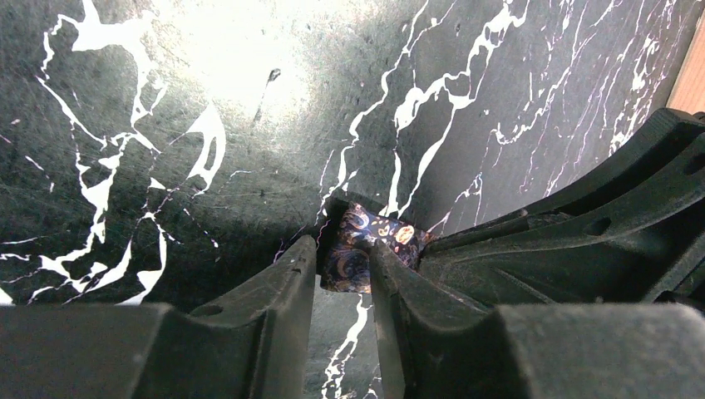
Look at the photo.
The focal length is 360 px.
> Check: the patterned fabric at (366, 228) lies to the left of the end effector?
no
> Along the approach vector, what's the offset from the TCP to the patterned fabric at (366, 228) (cm)? Tell me briefly.
Still 0.7 centimeters.
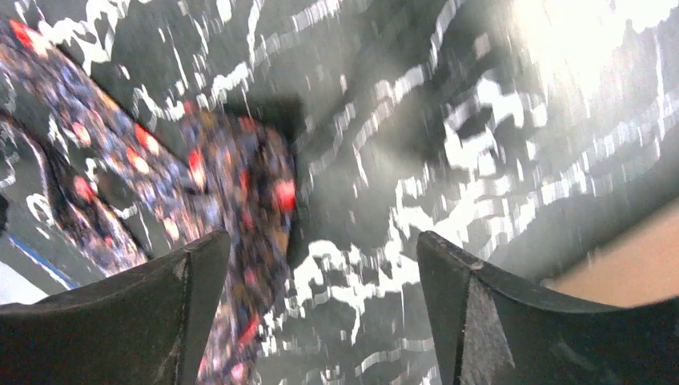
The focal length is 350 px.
> Check: the patterned fabric at (227, 190) lies to the left of the end effector?
yes
> Along the approach vector, what's the offset from the TCP to the patterned fabric at (227, 190) (cm)? Tell me briefly.
Still 2.6 centimeters.
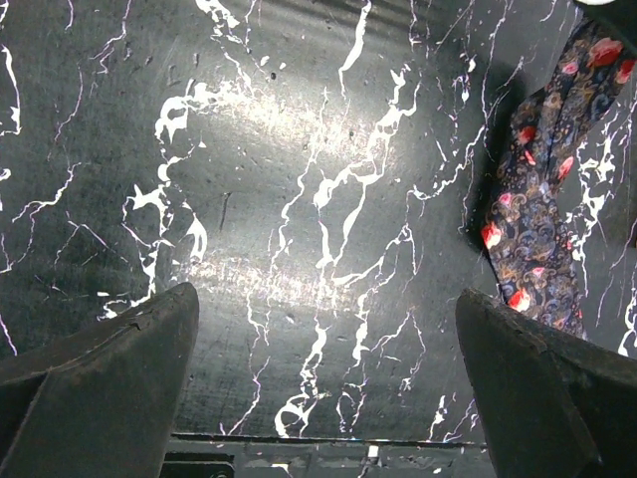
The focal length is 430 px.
> Check: the patterned fabric at (552, 119) lies to the left of the end effector?
no
> Along the approach vector, what's the offset from the TCP to the patterned fabric at (552, 119) (cm)? Tell me briefly.
Still 18.3 centimeters.
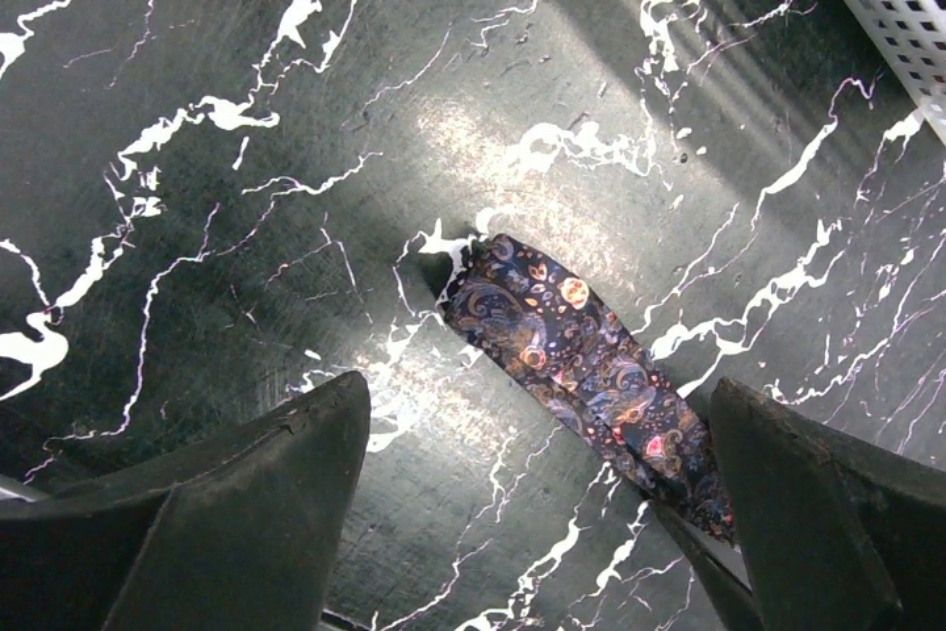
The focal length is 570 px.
> Along the approach vector, what's the offset from the TCP to the patterned fabric at (527, 314) (cm)? Tell me briefly.
Still 5.4 centimeters.
